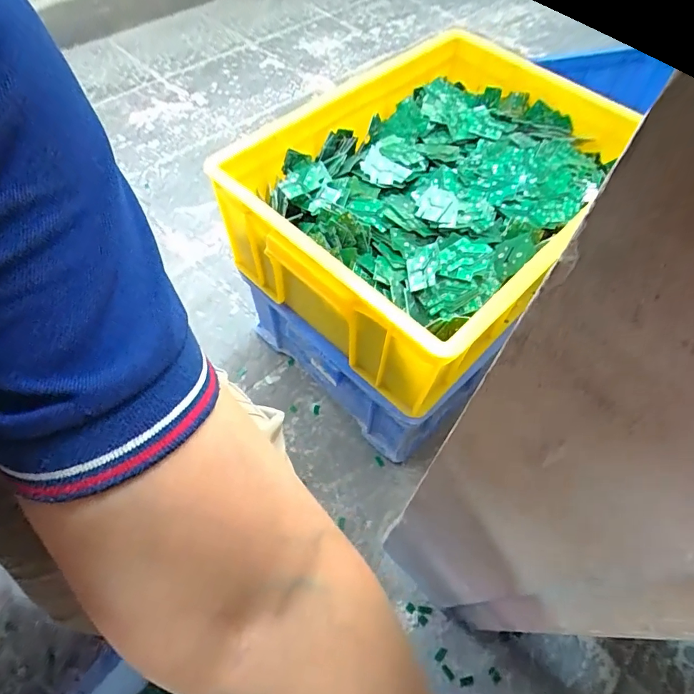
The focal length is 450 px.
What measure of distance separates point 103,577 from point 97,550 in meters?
0.011

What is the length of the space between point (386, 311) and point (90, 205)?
276mm

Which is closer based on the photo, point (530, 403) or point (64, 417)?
point (64, 417)

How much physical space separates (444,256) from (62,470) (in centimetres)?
40.9

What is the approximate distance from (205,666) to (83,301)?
0.446 ft

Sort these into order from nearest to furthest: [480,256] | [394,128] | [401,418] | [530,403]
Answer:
[530,403] → [480,256] → [401,418] → [394,128]

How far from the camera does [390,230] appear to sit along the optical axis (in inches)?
19.35

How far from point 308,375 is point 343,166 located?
32.0 centimetres

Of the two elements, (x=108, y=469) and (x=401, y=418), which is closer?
(x=108, y=469)

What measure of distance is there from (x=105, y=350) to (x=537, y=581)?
28.7cm

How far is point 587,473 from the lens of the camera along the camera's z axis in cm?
17.5

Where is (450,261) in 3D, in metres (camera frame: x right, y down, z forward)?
(0.108, -0.089, 0.470)

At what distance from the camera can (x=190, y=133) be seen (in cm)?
112.1

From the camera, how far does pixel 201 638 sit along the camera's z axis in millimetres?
160

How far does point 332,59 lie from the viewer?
142.6cm

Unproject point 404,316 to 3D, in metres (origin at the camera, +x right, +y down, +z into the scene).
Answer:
(0.050, -0.026, 0.387)

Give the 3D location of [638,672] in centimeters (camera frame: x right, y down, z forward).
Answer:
(34.9, 38.9, 53.7)

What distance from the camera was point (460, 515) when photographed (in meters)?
0.304

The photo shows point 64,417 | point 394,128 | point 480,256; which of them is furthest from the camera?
point 394,128

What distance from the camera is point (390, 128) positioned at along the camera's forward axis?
0.614 meters

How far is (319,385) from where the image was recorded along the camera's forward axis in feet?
2.354

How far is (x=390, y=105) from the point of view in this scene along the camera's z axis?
624 mm

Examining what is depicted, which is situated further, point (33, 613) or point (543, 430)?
point (33, 613)
